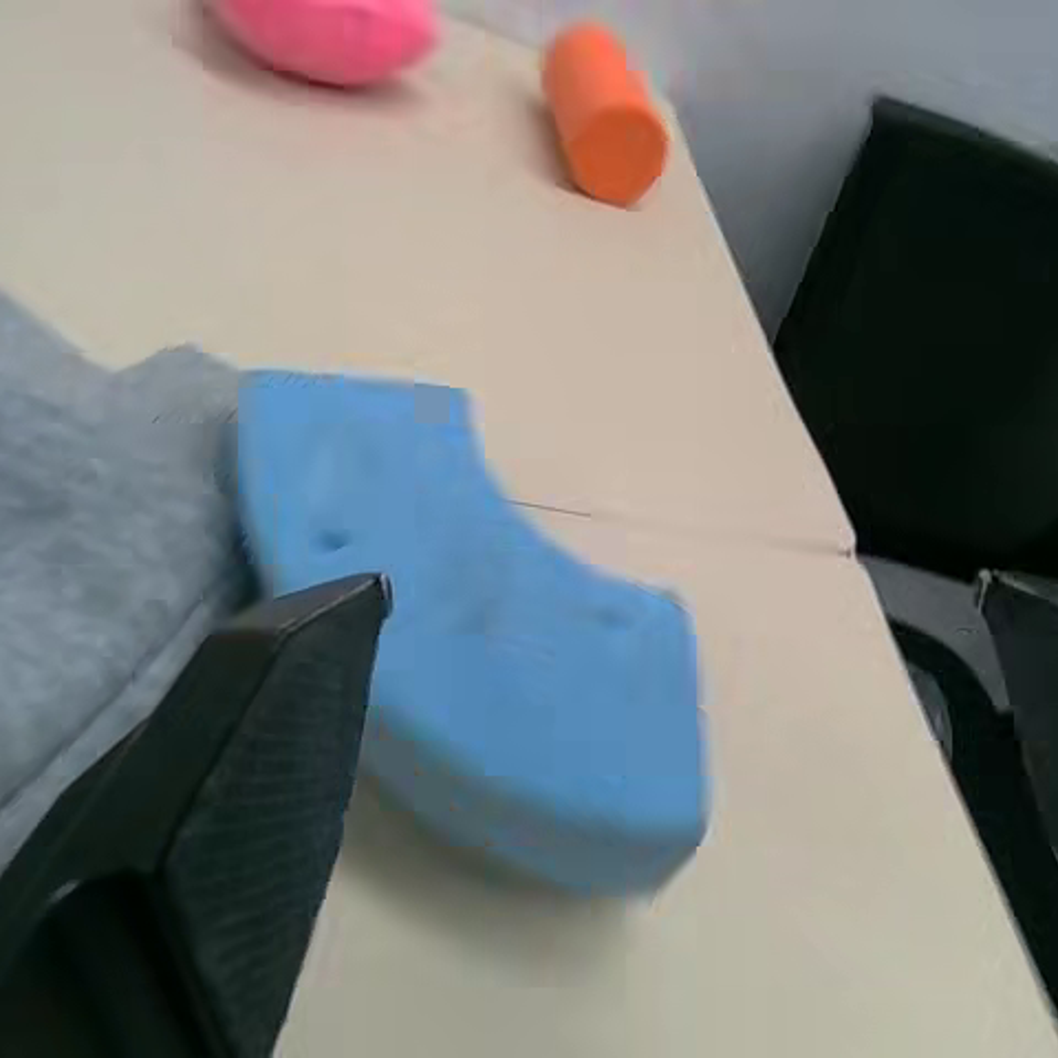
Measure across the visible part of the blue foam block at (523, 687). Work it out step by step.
Physical span ≈ 12.0 cm
Edge pixels: (240, 410), (690, 851)
Span in the image = sqrt((690 - 240)^2 + (851 - 410)^2) = 630 px
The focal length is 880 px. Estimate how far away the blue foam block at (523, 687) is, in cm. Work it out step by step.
Depth = focal length * physical span / span in the image = 880 * 12.0 / 630 = 16.8 cm
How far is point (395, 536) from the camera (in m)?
0.17
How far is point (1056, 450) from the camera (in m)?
0.82
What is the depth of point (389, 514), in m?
0.17
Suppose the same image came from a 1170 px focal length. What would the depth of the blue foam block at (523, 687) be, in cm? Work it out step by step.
Depth = focal length * physical span / span in the image = 1170 * 12.0 / 630 = 22.3 cm
